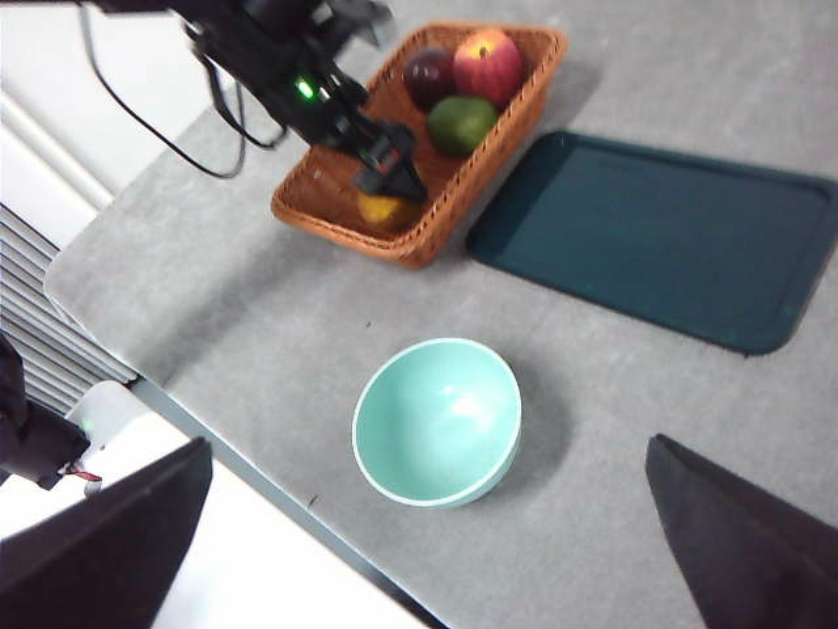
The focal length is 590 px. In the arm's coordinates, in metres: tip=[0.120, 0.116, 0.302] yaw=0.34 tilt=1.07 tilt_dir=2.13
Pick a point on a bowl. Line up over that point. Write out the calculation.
Bowl: at (437, 413)
Where the gripper would land: below the image
Error right in the image ~ -0.098 m
Error up in the image ~ 0.165 m
Image right, in the arm's axes = (cos(yaw), sin(yaw)) = (cos(0.34), sin(0.34)) = (0.943, 0.333)
Image up, in the arm's axes = (-sin(yaw), cos(yaw)) = (-0.333, 0.943)
Move = error right * image right + error up * image up = -0.098 * (0.943, 0.333) + 0.165 * (-0.333, 0.943) = (-0.147, 0.123) m
Goal = tip + move = (0.120, 0.116) + (-0.147, 0.123) = (-0.027, 0.239) m
Distance to move = sqrt((-0.147)**2 + 0.123**2) = 0.192 m
Lined up to begin with (within 0.02 m)? 0.192 >= 0.02, so no
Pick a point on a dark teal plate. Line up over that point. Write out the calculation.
Dark teal plate: at (711, 249)
Where the gripper would land: below the image
Error right in the image ~ 0.124 m
Error up in the image ~ 0.266 m
Image right, in the arm's axes = (cos(yaw), sin(yaw)) = (cos(0.34), sin(0.34)) = (0.943, 0.333)
Image up, in the arm's axes = (-sin(yaw), cos(yaw)) = (-0.333, 0.943)
Move = error right * image right + error up * image up = 0.124 * (0.943, 0.333) + 0.266 * (-0.333, 0.943) = (0.028, 0.292) m
Goal = tip + move = (0.120, 0.116) + (0.028, 0.292) = (0.148, 0.408) m
Distance to move = sqrt(0.028**2 + 0.292**2) = 0.293 m
Lined up to begin with (within 0.02 m)? 0.293 >= 0.02, so no
